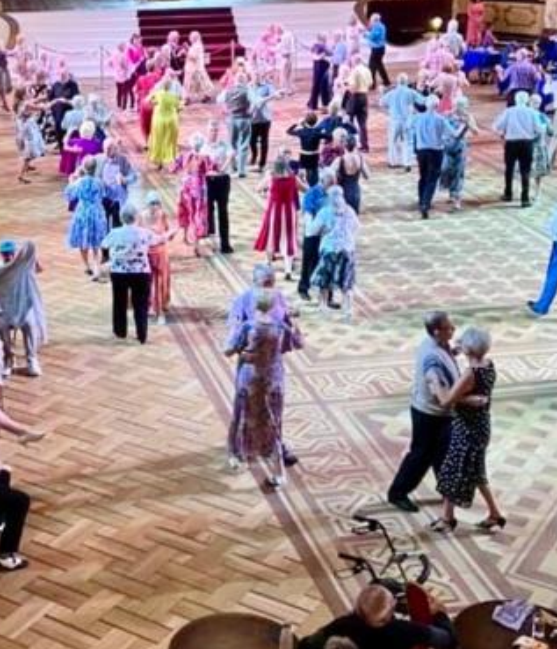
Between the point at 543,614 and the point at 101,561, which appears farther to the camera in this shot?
the point at 101,561

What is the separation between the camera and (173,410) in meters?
8.19

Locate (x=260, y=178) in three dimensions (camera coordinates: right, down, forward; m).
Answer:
(-0.22, -1.85, 14.29)

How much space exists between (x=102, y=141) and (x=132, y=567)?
7.00m

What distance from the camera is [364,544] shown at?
21.9 ft

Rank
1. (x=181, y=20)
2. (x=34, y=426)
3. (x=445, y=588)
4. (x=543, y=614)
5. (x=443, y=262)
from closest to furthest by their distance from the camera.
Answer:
(x=543, y=614) < (x=445, y=588) < (x=34, y=426) < (x=443, y=262) < (x=181, y=20)

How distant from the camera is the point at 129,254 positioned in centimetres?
897

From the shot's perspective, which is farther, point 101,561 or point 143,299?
point 143,299

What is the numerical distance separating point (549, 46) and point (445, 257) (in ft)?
33.3

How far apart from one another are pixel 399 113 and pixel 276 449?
8.31 meters

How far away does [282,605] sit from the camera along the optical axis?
6.08 meters

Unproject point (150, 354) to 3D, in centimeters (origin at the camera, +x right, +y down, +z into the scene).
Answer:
(-103, 24, 910)

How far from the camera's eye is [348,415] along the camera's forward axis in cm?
825

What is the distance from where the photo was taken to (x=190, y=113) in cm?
1753

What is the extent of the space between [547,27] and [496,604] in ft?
64.8

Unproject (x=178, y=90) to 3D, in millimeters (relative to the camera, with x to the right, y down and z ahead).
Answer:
(-1259, -2958, 14076)

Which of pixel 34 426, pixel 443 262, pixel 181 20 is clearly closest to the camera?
pixel 34 426

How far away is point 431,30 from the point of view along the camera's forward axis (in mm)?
23568

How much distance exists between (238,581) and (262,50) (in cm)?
1379

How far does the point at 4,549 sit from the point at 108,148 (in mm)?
5218

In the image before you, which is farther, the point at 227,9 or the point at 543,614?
the point at 227,9

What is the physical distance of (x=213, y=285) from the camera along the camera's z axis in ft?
34.9

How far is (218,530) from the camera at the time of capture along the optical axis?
675cm
